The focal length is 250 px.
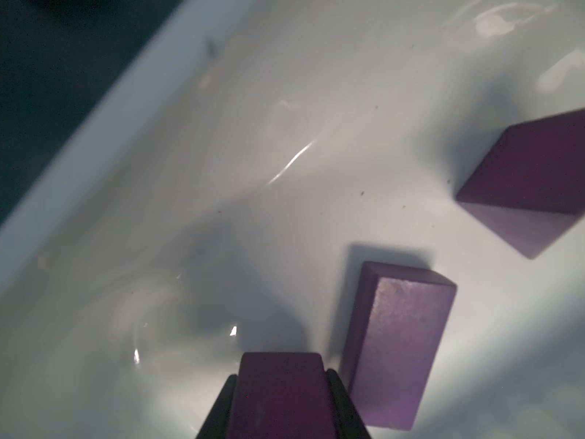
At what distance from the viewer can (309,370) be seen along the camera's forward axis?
0.266ft

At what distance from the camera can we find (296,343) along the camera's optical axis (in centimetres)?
10.4

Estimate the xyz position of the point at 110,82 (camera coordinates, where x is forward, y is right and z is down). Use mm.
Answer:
(86, -64, -45)

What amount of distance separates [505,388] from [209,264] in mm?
139

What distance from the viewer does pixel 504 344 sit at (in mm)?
106

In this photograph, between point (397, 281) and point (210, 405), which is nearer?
point (397, 281)

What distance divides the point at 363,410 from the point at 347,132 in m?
0.095

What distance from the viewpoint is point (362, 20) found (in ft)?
0.269

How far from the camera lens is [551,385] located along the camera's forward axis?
0.101 meters

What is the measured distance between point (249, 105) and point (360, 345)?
8.7 cm

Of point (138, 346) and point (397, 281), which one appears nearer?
point (397, 281)

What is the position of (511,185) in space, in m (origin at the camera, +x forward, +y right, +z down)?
(0.079, 0.066, -0.009)

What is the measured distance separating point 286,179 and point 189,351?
0.267 feet

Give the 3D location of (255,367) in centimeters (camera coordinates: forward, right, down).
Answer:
(8.1, -1.3, 4.7)

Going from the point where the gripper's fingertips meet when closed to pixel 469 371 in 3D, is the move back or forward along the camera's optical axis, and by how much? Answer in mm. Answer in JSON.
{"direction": "forward", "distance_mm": 17}

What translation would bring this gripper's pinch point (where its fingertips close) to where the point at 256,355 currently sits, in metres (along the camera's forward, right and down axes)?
(-0.006, -0.008, -0.011)

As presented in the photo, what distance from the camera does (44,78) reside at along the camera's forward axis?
8.5cm

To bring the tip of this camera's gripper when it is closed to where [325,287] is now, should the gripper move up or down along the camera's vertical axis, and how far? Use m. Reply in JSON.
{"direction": "up", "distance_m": 0.031}

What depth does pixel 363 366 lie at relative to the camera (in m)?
0.086

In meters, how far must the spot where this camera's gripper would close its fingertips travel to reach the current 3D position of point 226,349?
0.027

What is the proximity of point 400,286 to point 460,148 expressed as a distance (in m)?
0.051

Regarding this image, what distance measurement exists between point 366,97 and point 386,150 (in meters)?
0.018

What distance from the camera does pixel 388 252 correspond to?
9.8 centimetres

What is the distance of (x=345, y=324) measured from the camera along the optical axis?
0.339 ft
